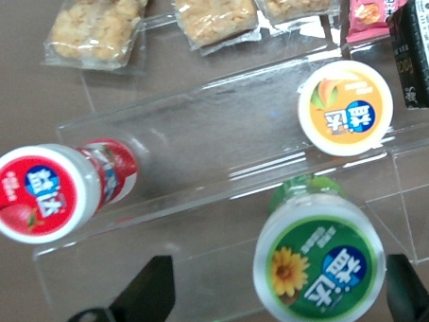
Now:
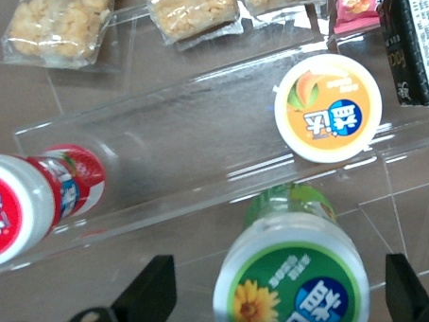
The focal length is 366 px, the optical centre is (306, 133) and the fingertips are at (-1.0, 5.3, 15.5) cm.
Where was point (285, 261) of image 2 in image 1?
[315, 231]
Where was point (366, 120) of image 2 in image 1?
[378, 119]
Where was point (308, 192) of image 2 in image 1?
[326, 182]
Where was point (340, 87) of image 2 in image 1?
[357, 89]
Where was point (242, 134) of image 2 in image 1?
[262, 132]
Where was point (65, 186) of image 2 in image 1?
[108, 174]
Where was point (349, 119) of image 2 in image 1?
[364, 118]
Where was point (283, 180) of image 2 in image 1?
[299, 173]
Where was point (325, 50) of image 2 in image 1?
[339, 57]
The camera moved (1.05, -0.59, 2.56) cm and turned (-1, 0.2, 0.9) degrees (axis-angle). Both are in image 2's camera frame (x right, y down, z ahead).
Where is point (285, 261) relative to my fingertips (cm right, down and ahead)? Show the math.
In image 1: (315, 231)
Lens distortion: small
With the camera's turn undone = (315, 231) rotated by (1, -0.2, -0.9) degrees = (315, 224)
Parallax in y = 224 − 261 = -37 px
Pixels from centre = 224 − 133 = 91 px
Depth = (focal length × move down − pixels from centre × move ahead) / parallax = (366 × (-0.59) − 91 × 2.56) / (-37) = (-215.94 − 232.96) / (-37) = -448.9 / (-37) = 12.1 cm
Right of the camera = (x − centre x) × depth / focal length = (285 − 306) × 12.1 / 366 = -0.7 cm
Down from the camera = (y − centre y) × depth / focal length = (261 − 133) × 12.1 / 366 = 4.2 cm
Offset = (right, down, depth) − fingertips = (-0.7, 4.2, 12.1) − (-1.0, 5.3, 15.5) = (0.3, -1.1, -3.4) cm
Between the fingers? maybe
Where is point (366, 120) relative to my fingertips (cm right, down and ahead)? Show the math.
In image 1: (378, 119)
Lens distortion: small, but the parallax is too slight for a reliable depth
Depth by eye ≈ 18.4 cm
Right of the camera = (x − centre x) × depth / focal length = (366 − 306) × 18.4 / 366 = 3.0 cm
Down from the camera = (y − centre y) × depth / focal length = (120 − 133) × 18.4 / 366 = -0.7 cm
Offset = (right, down, depth) − fingertips = (3.0, -0.7, 18.4) − (-1.0, 5.3, 15.5) = (4.0, -6.0, 2.9) cm
Between the fingers? no
